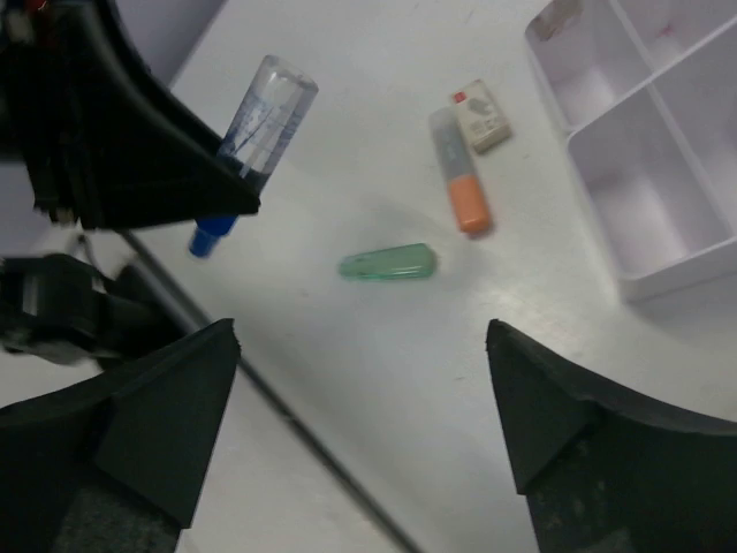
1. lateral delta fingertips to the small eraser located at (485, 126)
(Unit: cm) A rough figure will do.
right by 9 centimetres
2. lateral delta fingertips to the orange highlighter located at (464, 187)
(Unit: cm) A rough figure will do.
right by 7 centimetres
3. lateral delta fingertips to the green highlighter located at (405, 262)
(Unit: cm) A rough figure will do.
right by 3 centimetres
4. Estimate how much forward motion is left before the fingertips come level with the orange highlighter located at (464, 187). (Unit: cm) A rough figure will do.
20 centimetres
